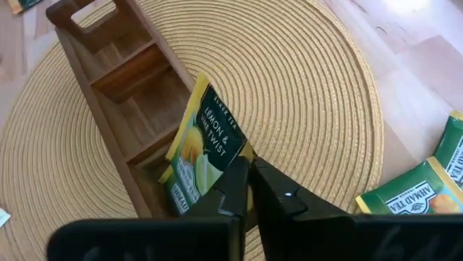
**Question:** Report the distance the green sachet at pixel (422, 192) lies ahead of the fingertips along the gripper's heading.
**Answer:** About 4.4 centimetres.

**Question:** How far do the fingertips need to slide left or right to match up with the green sachet at pixel (422, 192)?
**Answer:** Right 12.6 centimetres.

